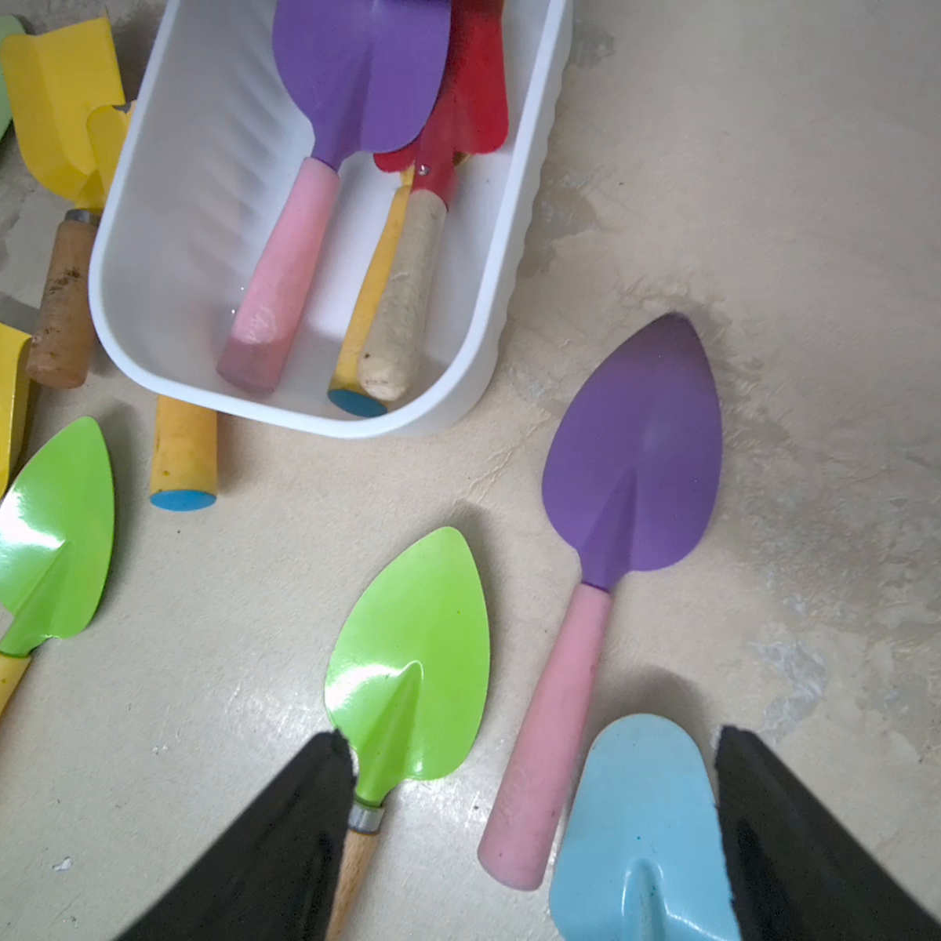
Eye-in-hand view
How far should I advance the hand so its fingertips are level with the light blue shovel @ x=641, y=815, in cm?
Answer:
7
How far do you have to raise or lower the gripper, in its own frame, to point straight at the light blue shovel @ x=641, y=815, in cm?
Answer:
down 13
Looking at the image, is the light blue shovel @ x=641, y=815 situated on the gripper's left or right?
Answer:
right
